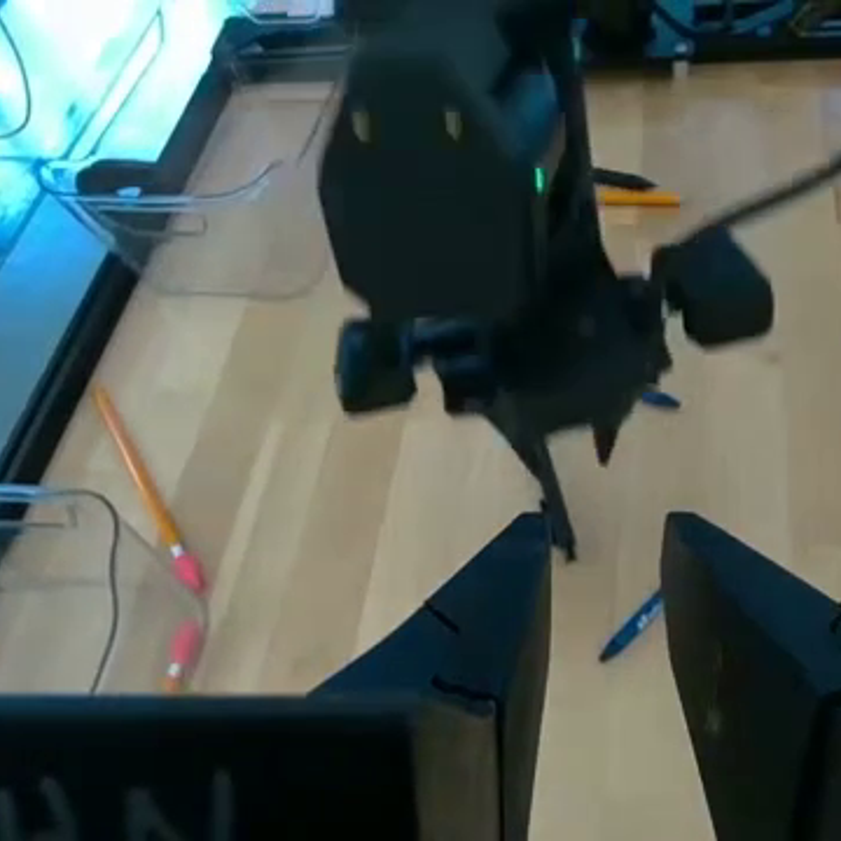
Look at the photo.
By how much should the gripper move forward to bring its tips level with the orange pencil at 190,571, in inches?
11.6 inches

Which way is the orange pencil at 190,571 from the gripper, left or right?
Left

